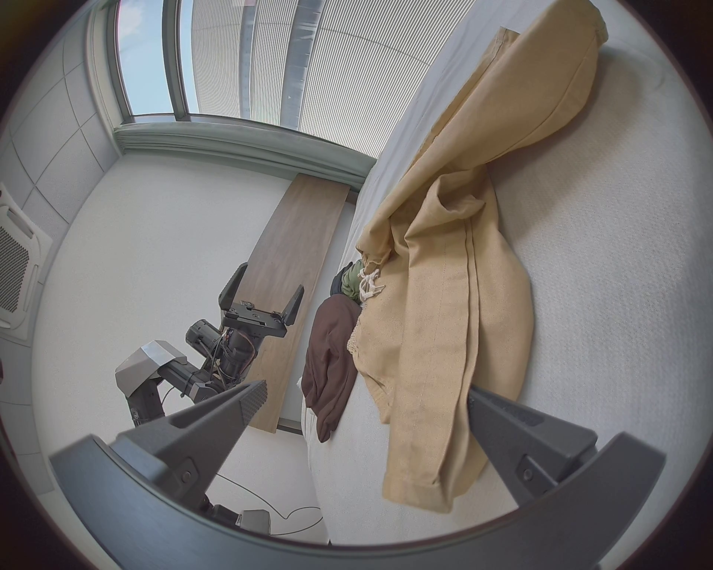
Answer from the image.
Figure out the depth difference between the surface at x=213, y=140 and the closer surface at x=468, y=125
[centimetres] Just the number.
85.8
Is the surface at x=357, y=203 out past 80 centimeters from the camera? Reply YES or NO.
YES
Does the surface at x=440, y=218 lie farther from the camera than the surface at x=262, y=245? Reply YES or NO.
NO
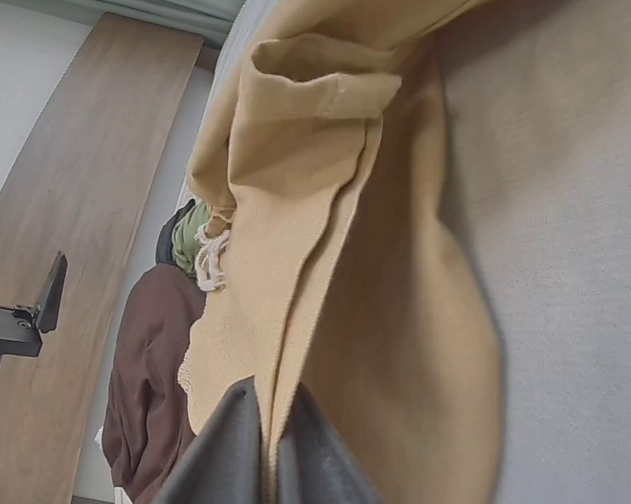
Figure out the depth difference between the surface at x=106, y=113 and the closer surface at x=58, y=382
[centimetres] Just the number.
21.0
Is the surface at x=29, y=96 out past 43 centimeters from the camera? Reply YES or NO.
YES
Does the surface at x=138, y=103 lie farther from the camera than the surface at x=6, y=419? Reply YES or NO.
YES
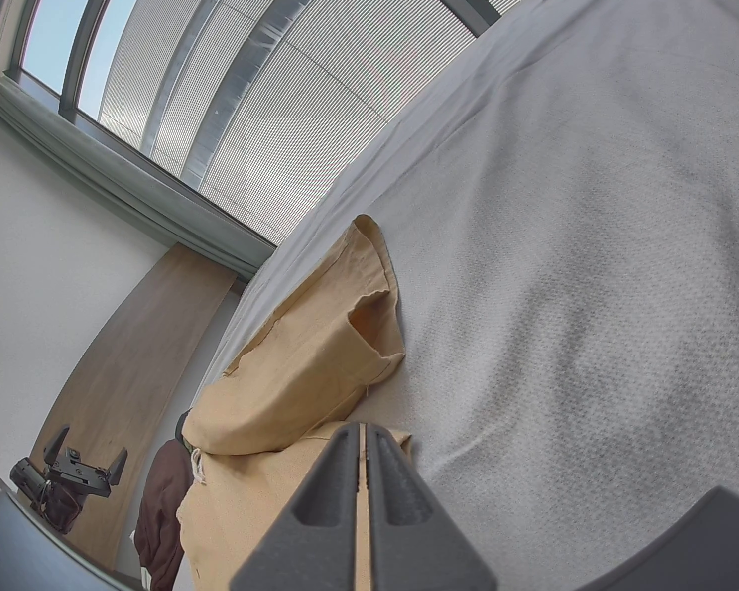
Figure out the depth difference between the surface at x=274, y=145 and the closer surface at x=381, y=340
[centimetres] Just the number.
85.9
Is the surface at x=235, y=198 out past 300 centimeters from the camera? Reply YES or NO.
NO
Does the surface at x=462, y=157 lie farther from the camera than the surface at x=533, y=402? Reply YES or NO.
YES
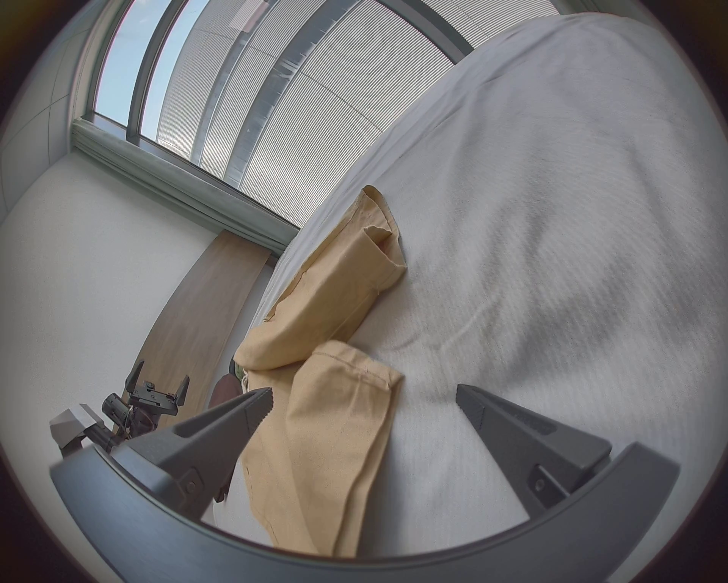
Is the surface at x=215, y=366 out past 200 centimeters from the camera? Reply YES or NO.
NO
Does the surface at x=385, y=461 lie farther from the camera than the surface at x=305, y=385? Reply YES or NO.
NO
